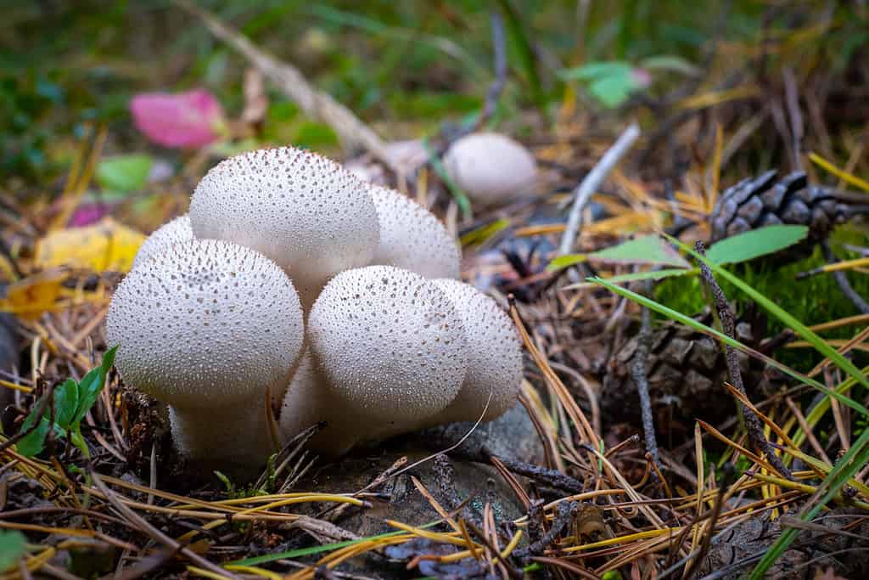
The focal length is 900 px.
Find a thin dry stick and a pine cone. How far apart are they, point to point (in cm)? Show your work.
Thin dry stick: pixel (736, 371), depth ≈ 20.3 cm
Pine cone: pixel (685, 378), depth ≈ 24.2 cm
Offset across the image ≈ 0.5 cm
Depth offset = 24.2 - 20.3 = 3.9 cm
Total distance = √(offset across the image² + depth offset²) = √(0.5² + 3.9²) = 3.9 cm
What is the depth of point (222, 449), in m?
0.21
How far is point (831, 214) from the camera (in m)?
0.26
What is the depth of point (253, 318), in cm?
19.1
